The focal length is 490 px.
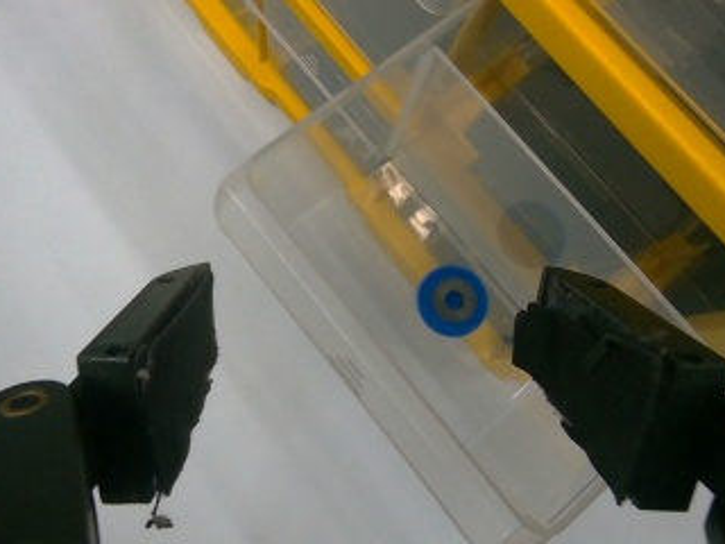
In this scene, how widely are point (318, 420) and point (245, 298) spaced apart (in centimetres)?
9.0

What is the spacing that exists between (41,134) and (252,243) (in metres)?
0.28

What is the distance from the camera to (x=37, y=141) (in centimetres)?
31.4

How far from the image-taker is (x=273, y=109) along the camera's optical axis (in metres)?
0.34

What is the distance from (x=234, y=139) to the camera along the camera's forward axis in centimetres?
33.5

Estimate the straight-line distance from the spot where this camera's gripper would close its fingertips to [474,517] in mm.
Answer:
61

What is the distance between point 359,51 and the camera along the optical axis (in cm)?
22.4

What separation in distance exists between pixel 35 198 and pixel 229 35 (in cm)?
16.9

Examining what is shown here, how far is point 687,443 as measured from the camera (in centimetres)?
7.2

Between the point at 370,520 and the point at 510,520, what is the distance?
0.672 feet

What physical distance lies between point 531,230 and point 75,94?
313mm

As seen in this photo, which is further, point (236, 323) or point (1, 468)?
point (236, 323)

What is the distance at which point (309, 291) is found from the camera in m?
0.12

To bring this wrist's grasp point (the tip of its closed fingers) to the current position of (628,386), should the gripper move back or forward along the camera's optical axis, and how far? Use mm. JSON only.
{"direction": "back", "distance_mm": 38}

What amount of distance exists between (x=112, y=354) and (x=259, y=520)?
265mm

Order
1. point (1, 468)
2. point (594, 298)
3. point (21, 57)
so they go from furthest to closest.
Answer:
point (21, 57)
point (594, 298)
point (1, 468)

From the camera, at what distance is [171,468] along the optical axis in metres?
0.07

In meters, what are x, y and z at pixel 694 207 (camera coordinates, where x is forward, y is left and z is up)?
(0.133, -0.085, 0.017)

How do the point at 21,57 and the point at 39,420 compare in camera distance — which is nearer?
the point at 39,420

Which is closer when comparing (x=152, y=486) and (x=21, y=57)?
(x=152, y=486)

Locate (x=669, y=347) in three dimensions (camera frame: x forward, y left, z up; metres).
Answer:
(0.072, -0.043, -0.011)

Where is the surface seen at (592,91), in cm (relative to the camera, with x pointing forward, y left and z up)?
(13.4, -6.0, 4.8)

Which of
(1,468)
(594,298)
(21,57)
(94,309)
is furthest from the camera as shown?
(21,57)

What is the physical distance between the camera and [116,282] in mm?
305

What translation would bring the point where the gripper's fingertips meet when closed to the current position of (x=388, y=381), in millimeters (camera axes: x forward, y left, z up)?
(8, -6, -20)

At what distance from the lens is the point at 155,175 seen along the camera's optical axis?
32.2 cm

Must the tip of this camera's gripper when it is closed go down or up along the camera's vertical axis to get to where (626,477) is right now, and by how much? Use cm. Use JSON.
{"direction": "down", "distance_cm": 2.3}
